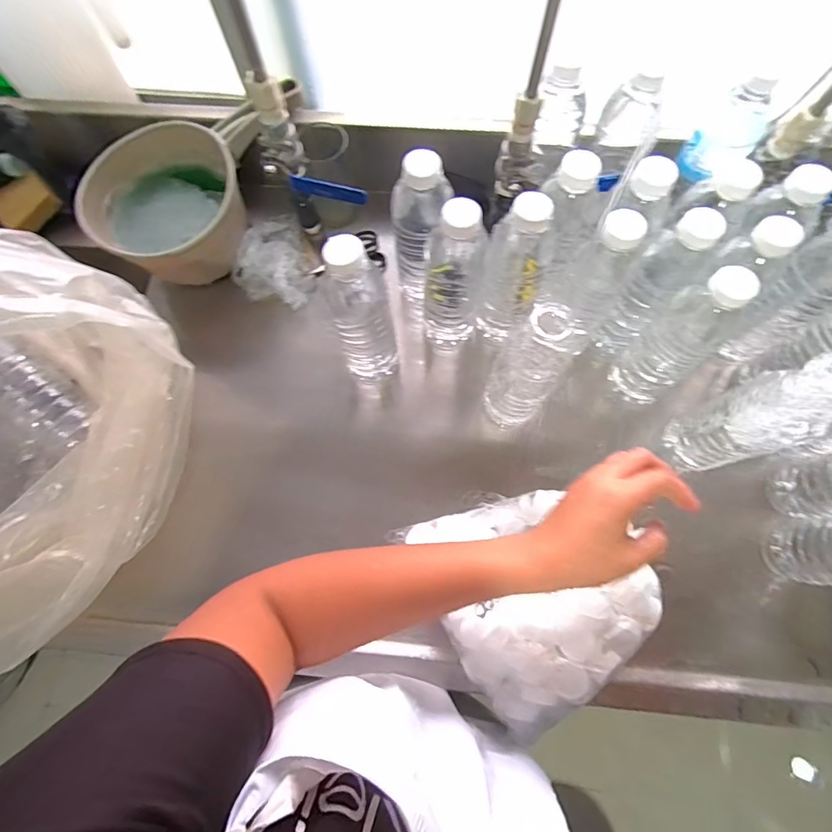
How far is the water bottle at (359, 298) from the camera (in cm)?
45.7
